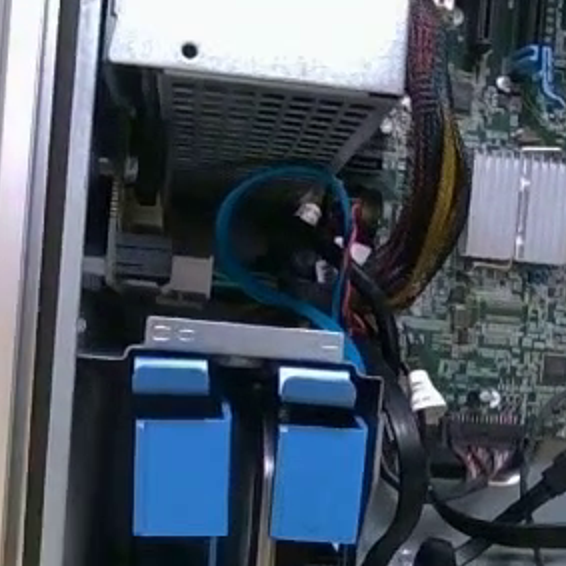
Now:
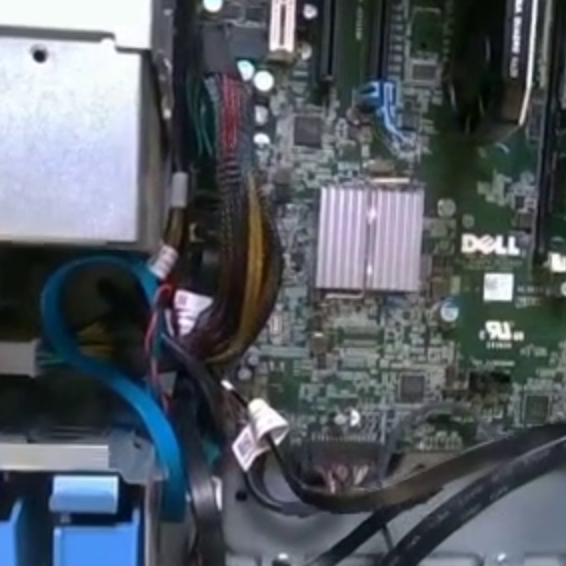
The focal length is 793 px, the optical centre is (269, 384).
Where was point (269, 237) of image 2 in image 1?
[459, 165]
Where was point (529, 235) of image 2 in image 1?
out of view
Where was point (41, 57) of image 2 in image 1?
out of view
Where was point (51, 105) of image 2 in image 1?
out of view
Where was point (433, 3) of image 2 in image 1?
out of view
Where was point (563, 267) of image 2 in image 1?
out of view
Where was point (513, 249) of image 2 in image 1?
out of view
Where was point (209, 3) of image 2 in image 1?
out of view
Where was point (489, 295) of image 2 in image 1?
out of view
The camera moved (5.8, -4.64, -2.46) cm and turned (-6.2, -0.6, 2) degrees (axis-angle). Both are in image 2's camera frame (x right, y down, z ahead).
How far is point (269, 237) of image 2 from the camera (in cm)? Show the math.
Same point in image 1: (459, 165)
Lens distortion: small
Without the rotation = (459, 165) rotated by (6.2, 0.6, -2) degrees = (466, 62)
Disparity in x = 466 - 269 = 197 px
Pixels from centre = 466 - 269 = 197 px
Depth = (focal length · move right - pixels from centre · move ahead) / disparity = (793 · 5.8 - 197 · (-2.46)) / 197 = (4599.4 - (-484.62)) / 197 = 5084.02 / 197 = 25.8 cm
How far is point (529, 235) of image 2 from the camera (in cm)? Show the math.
Same point in image 1: out of view, so can't triangulate
Depth by eye ≈ 33.9 cm
